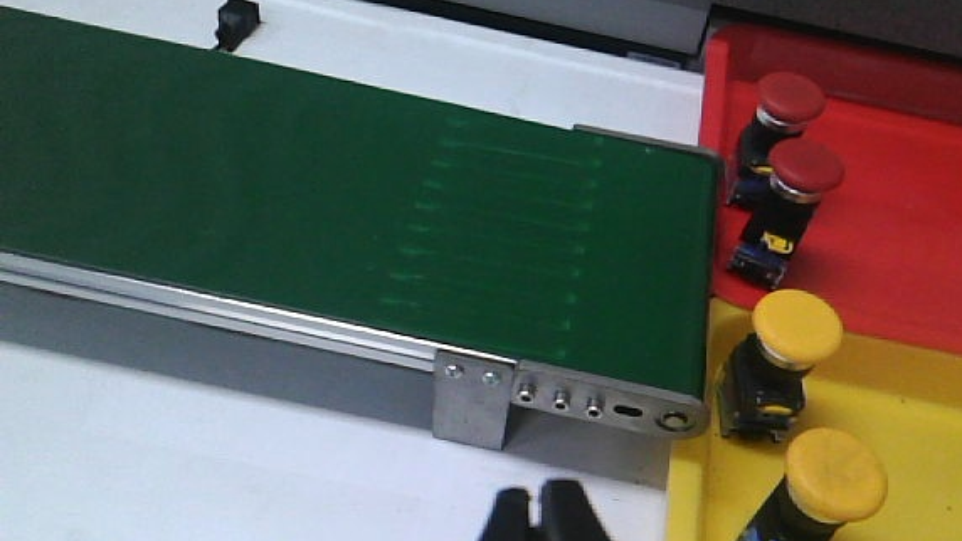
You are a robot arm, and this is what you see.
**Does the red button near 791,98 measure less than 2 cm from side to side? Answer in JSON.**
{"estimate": false}

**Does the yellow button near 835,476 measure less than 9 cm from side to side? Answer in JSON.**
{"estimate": true}

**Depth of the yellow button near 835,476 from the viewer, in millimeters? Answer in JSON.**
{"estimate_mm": 304}

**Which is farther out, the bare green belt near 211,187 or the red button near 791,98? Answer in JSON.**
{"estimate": "red button"}

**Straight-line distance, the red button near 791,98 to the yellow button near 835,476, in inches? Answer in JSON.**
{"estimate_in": 8.9}

